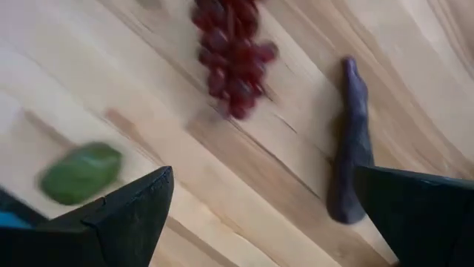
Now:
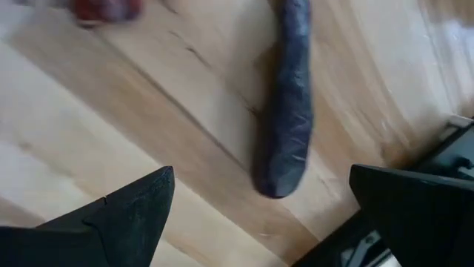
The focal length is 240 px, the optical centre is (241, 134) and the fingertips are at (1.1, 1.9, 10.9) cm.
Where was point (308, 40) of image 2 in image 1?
[367, 113]
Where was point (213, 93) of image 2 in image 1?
[299, 150]
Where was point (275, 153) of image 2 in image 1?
[346, 191]
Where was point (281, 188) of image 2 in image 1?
[351, 216]
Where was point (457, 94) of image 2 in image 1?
out of view
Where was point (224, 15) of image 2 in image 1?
[305, 100]
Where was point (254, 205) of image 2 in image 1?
[330, 229]
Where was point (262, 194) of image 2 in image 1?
[336, 221]
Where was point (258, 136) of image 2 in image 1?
[332, 177]
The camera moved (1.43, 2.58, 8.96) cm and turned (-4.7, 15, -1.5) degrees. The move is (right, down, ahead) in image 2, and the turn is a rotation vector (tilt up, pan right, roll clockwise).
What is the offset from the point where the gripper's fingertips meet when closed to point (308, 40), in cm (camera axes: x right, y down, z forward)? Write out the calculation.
In image 1: (367, 113)
Lens distortion: small
With the camera's turn undone = (367, 113) rotated by (4.7, -15, 1.5) degrees = (297, 98)
Shift in y = 98 - 40 = 58 px
Pixels from centre = 98 - 134 = -36 px
Depth = (focal length * move down - pixels from centre * move ahead) / shift = (240 * 2.58 - (-36) * 8.96) / 58 = (619.2 - (-322.56)) / 58 = 941.76 / 58 = 16.2 cm
Right of the camera = (x - centre x) * depth / focal length = (308 - 241) * 16.2 / 240 = 4.5 cm
Down from the camera = (y - centre y) * depth / focal length = (40 - 134) * 16.2 / 240 = -6.3 cm
Offset = (right, down, depth) - fingertips = (4.5, -6.3, 16.2) - (1.1, 1.9, 10.9) = (3.4, -8.2, 5.3) cm
Would closing now pinch that exact spot? no
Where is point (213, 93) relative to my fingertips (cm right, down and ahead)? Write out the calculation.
In image 1: (299, 150)
Lens distortion: small
With the camera's turn undone = (299, 150) rotated by (4.7, -15, 1.5) degrees = (235, 131)
Shift in y = 131 - 93 = 38 px
Pixels from centre = 131 - 134 = -3 px
Depth = (focal length * move down - pixels from centre * move ahead) / shift = (240 * 2.58 - (-3) * 8.96) / 38 = (619.2 - (-26.88)) / 38 = 646.08 / 38 = 17.0 cm
Right of the camera = (x - centre x) * depth / focal length = (213 - 241) * 17.0 / 240 = -2.0 cm
Down from the camera = (y - centre y) * depth / focal length = (93 - 134) * 17.0 / 240 = -2.9 cm
Offset = (right, down, depth) - fingertips = (-2.0, -2.9, 17.0) - (1.1, 1.9, 10.9) = (-3.1, -4.8, 6.1) cm
Would closing now pinch that exact spot? no
